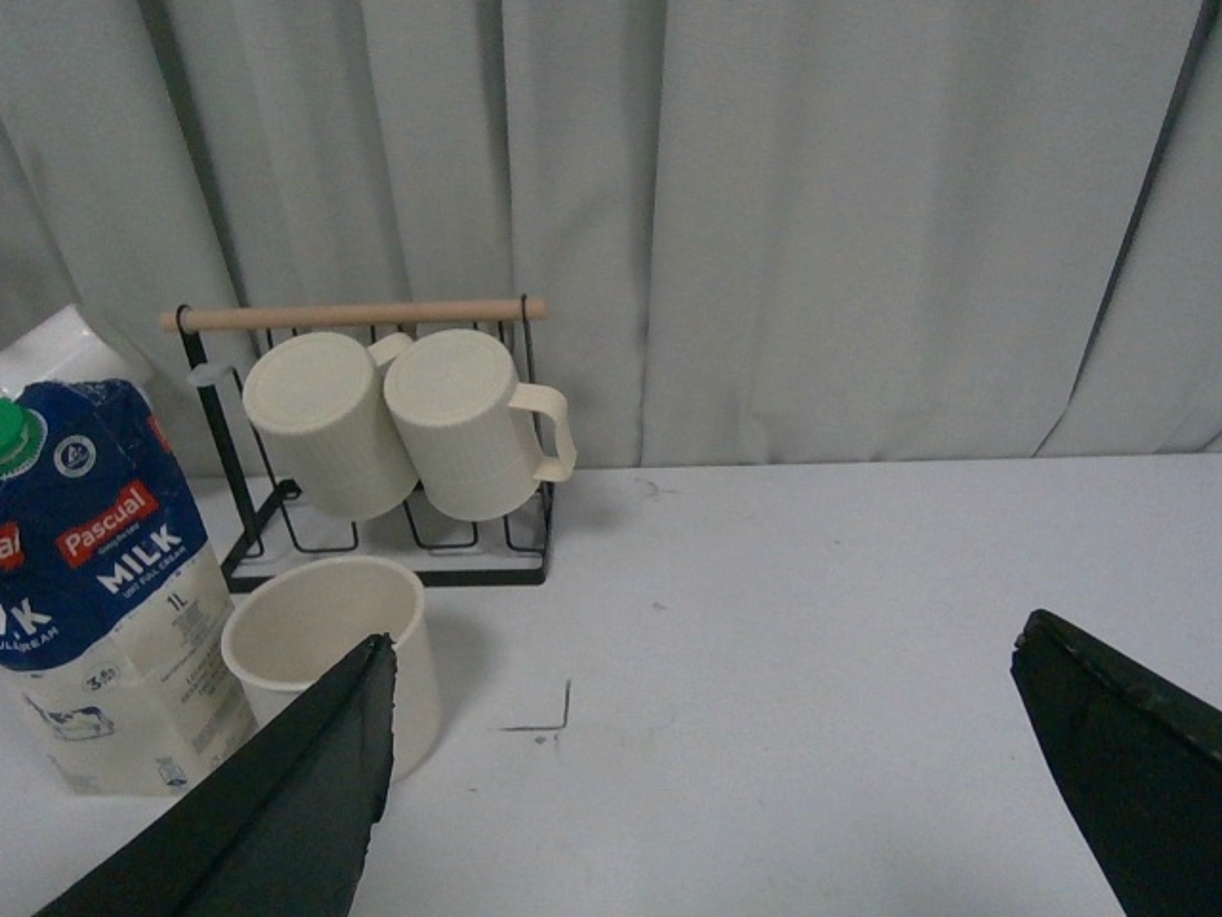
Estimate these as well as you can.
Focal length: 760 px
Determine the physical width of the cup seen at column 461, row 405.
8.8 cm
